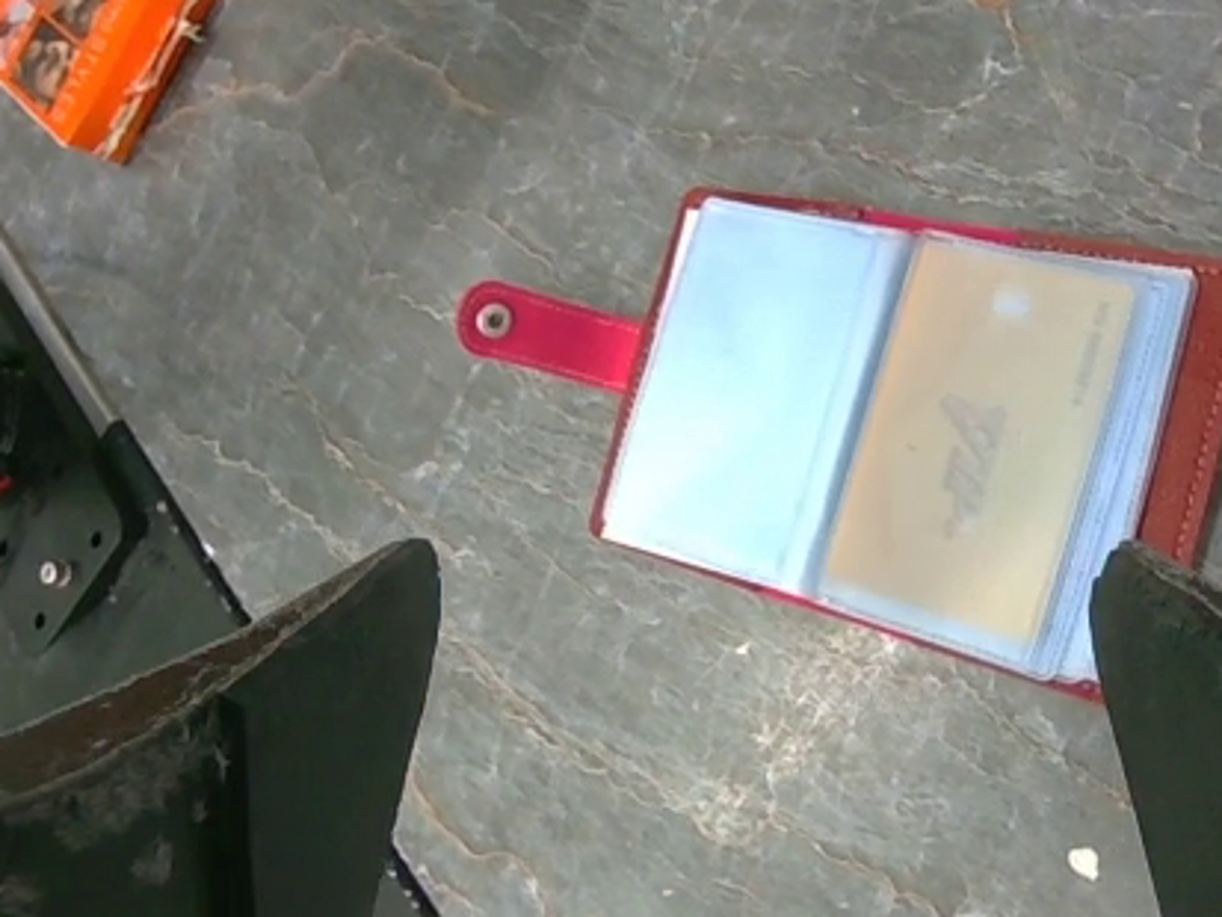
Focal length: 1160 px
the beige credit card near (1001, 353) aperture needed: 54 mm.
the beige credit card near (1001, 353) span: 88 mm.
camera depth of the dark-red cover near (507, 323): 324 mm.
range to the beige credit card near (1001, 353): 276 mm.
